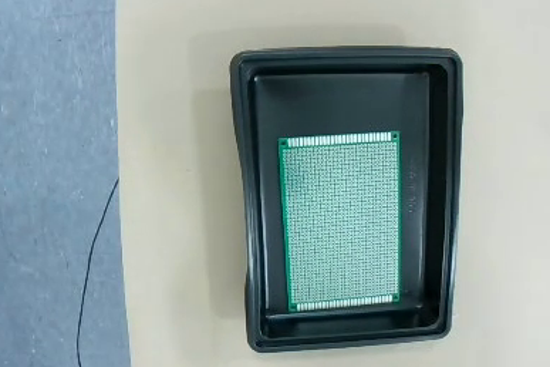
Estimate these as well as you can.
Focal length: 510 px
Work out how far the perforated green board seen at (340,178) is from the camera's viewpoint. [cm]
Roughly 32.4 cm from the viewpoint.

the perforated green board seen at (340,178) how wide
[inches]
Maybe 3.1 in.

